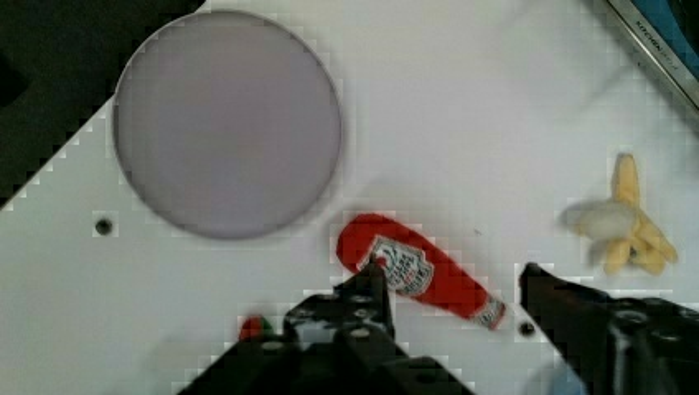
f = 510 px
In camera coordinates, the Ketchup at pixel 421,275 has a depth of 537 mm.
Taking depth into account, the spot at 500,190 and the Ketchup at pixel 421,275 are 132 mm apart.
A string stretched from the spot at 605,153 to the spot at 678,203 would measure 100 mm.
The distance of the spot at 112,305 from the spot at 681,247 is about 626 mm.
